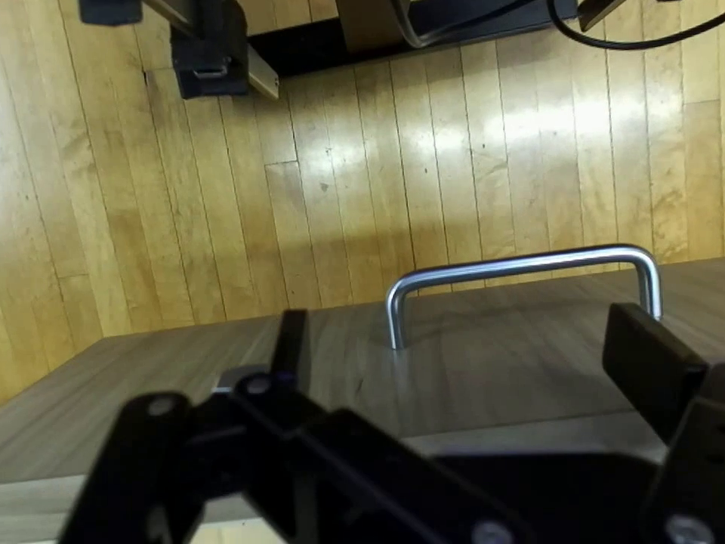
Input: How much further from the camera does the spot at 68,47 appear to be than the spot at 110,435? [mm] Leave out the unit.
Output: 827
Input: How much further from the camera does the spot at 91,75 appear to be than the spot at 464,476? [mm] Leave out the unit.
Output: 840
Input: Determine the distance from the spot at 464,476 to the spot at 110,435. [mm] Leave out the unit.
Output: 63
Input: I'd like to know the distance between the spot at 113,128 and the spot at 345,219. [mm] Leave out the unit.
Output: 427
Input: Work out how far the spot at 68,47 is from the spot at 318,298. [mm] Leave out the unit.
Output: 599
